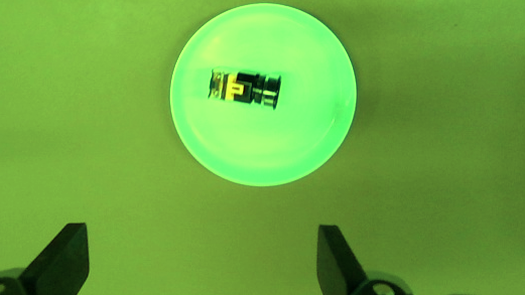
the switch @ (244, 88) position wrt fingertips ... 26 mm to the right, then 54 mm up, then 210 mm forward
